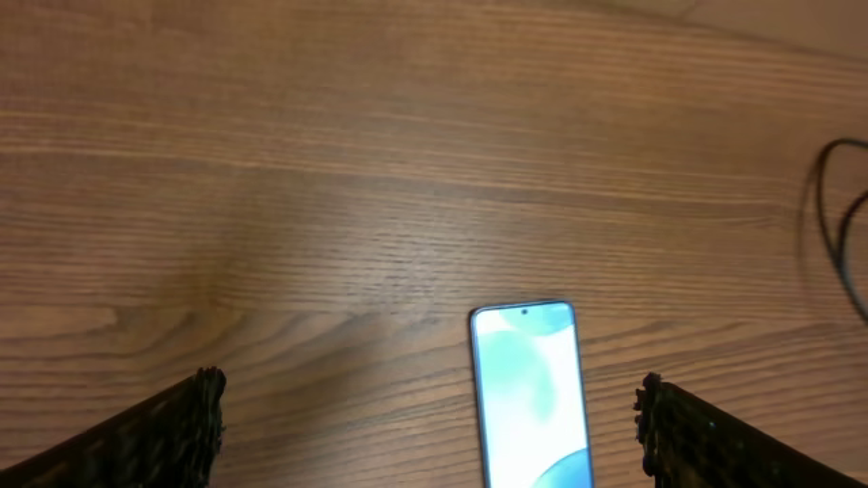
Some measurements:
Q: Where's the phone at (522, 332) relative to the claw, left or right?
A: To grasp the phone at (522, 332), the jaws have to slide right.
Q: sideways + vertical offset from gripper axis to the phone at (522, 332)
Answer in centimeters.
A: In the end effector's frame, pointing the fingers straight at the phone at (522, 332) calls for a shift of 5.9 cm to the right and 11.1 cm down.
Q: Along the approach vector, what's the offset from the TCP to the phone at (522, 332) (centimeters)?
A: Moving straight along its axis, the tool tip reaches the level of the phone at (522, 332) after 16.8 cm.
